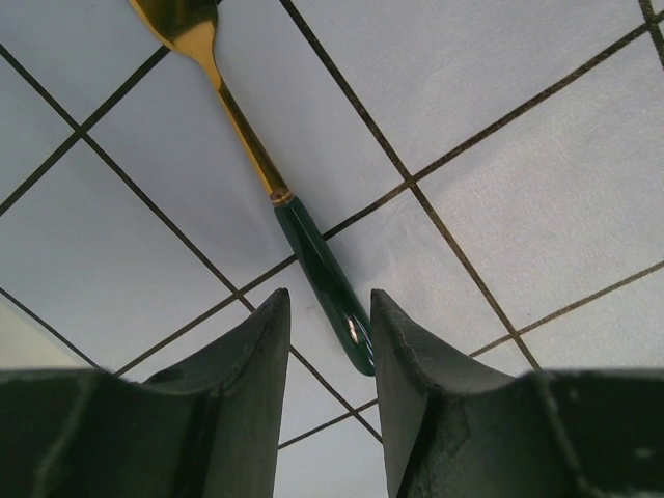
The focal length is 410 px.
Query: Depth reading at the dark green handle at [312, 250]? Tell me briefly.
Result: 0.15 m from the camera.
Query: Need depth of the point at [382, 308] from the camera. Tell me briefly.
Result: Maybe 0.12 m.
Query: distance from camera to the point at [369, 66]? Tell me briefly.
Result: Estimated at 0.13 m.
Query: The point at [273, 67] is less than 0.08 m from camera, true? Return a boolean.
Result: False
